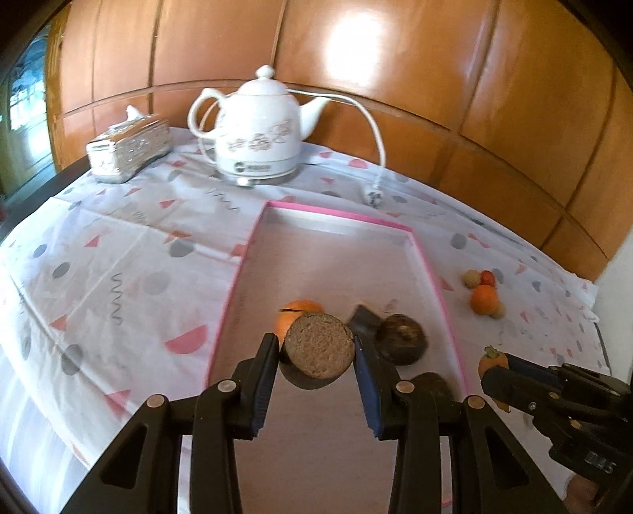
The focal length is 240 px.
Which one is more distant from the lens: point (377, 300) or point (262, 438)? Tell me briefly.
I think point (377, 300).
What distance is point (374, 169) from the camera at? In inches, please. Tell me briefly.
Looks like 16.9 inches.
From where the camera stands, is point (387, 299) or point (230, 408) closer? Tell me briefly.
Point (230, 408), by the look of it.
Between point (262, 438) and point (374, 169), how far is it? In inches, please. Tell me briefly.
18.0 inches or so.
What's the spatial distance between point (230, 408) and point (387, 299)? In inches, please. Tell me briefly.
roughly 7.7 inches
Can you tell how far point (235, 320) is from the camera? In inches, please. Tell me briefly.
7.3 inches.
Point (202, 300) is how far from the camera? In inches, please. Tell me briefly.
It's 7.8 inches away.
